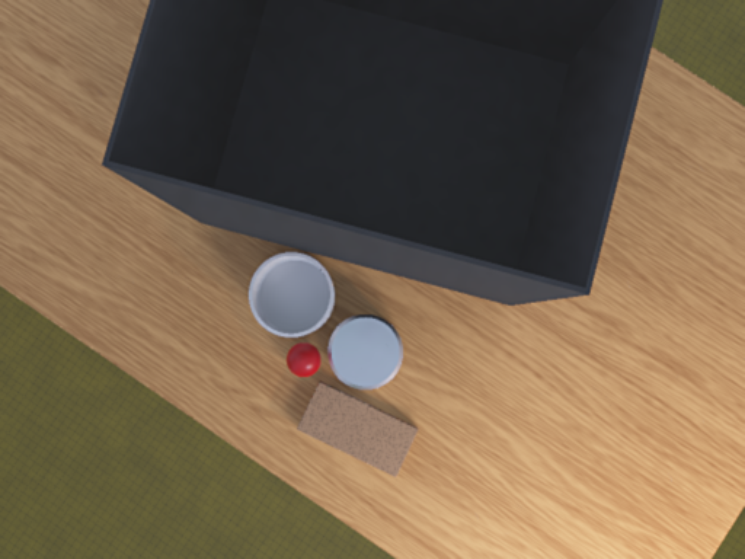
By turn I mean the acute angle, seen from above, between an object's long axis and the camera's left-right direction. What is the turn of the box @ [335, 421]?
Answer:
approx. 25 deg
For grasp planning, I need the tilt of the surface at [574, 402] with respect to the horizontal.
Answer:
approx. 0 deg
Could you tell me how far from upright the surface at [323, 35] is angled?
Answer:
approx. 90 deg
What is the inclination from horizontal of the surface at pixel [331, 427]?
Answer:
approx. 0 deg
